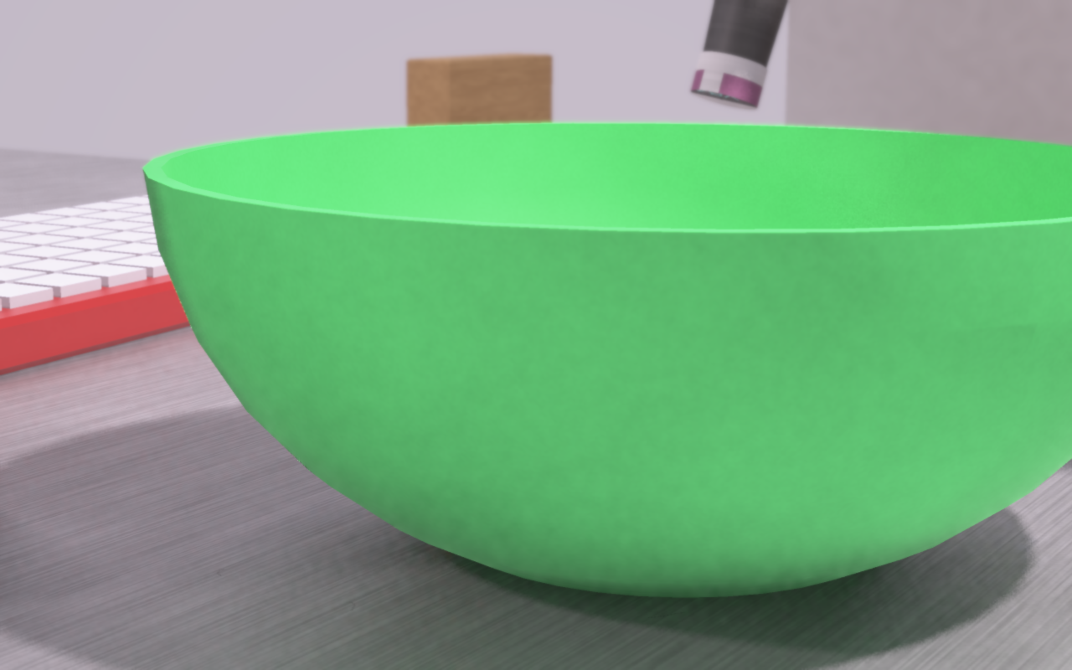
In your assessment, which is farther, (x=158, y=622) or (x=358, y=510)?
(x=358, y=510)

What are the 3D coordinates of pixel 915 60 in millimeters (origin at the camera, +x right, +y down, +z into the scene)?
(981, -708, 4815)

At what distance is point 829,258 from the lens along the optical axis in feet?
0.78

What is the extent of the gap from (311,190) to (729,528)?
0.14 metres

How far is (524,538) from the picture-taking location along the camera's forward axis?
0.901 feet

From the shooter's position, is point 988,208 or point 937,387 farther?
point 988,208

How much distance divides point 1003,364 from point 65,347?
289 millimetres

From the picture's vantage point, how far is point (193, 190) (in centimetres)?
27.7

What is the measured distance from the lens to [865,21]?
5010 millimetres

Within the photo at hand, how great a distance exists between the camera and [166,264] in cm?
29.6

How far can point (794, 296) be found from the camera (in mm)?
239

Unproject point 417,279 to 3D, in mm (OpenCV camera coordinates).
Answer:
(-16, -7, 247)

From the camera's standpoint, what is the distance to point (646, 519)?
263 mm

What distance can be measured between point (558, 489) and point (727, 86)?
0.55 meters

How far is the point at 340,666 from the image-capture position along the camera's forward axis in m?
0.27

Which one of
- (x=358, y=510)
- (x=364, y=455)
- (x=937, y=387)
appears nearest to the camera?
(x=937, y=387)

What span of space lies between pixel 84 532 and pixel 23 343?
0.14 meters

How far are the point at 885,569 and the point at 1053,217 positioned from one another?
0.295 ft

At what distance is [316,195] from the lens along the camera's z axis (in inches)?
14.82

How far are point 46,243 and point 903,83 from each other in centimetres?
449.2

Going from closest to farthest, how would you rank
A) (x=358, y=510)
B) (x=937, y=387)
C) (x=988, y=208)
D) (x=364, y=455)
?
(x=937, y=387)
(x=364, y=455)
(x=358, y=510)
(x=988, y=208)

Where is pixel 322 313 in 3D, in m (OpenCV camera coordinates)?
(-0.030, -0.003, 0.258)

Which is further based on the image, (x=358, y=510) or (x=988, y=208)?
(x=988, y=208)
